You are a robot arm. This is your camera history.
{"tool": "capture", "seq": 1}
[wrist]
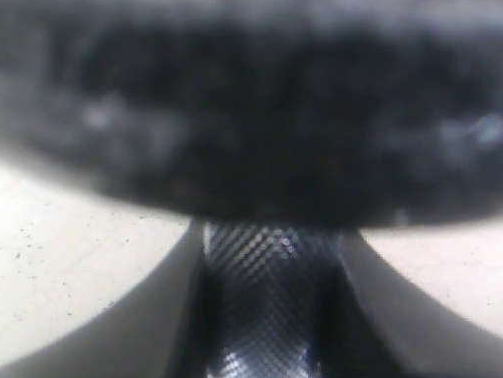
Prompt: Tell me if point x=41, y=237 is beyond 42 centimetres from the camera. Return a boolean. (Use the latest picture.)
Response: false

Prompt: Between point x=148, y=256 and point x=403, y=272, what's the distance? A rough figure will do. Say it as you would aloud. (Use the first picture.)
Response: eleven centimetres

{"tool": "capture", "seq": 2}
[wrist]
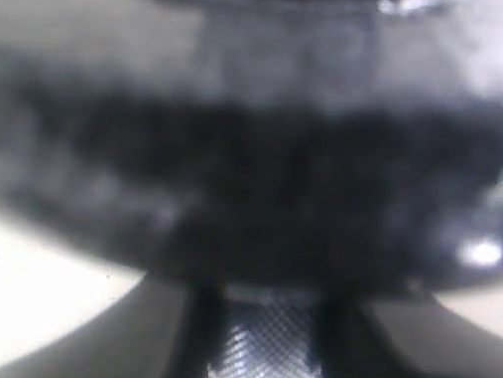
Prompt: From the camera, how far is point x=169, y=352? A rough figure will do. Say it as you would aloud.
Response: six centimetres

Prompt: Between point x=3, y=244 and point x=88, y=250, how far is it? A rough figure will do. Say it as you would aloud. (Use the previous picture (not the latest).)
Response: three centimetres

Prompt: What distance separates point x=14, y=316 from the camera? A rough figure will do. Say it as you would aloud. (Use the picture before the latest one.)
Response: twenty centimetres

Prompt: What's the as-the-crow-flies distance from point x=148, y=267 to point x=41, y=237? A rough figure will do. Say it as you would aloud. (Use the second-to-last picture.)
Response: four centimetres

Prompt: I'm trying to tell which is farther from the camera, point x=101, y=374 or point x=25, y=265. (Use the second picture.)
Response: point x=25, y=265

